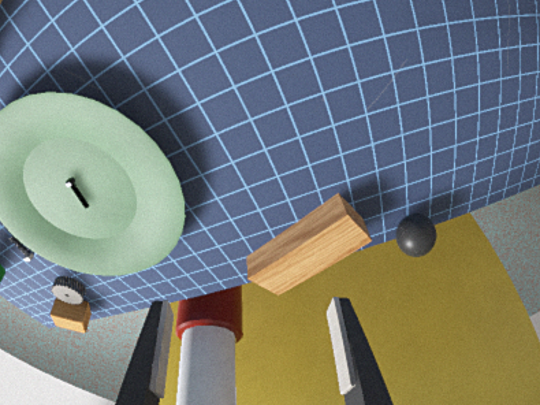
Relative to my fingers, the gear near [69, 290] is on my left.
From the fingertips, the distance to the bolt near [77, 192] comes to 0.177 meters.
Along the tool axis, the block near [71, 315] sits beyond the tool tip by 0.102 meters.
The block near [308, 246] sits 0.135 meters from the gripper's fingertips.
